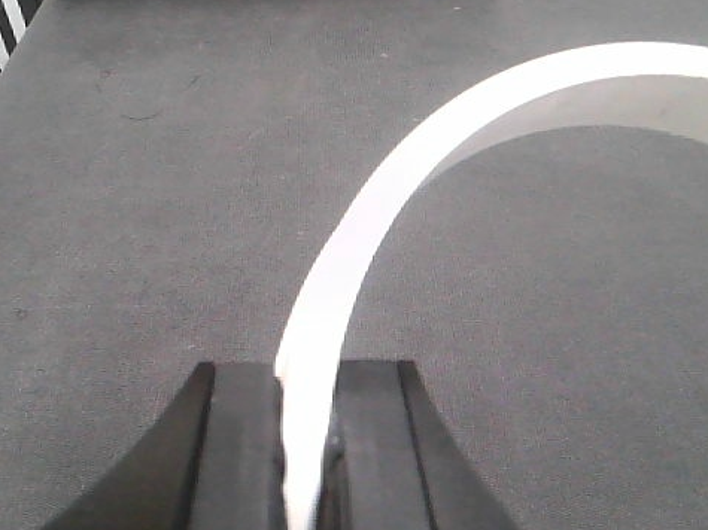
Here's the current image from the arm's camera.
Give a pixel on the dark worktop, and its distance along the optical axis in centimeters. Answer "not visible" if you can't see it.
[100, 219], 53.9 cm
